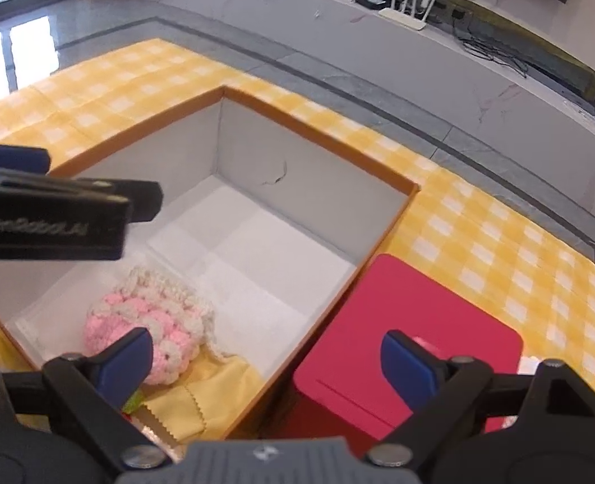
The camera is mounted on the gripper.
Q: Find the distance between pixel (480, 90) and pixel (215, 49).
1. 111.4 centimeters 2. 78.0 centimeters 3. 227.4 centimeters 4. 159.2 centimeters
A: 1
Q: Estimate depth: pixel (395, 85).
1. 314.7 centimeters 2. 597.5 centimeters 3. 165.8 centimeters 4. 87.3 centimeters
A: 3
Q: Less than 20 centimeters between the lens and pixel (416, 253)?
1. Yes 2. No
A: 2
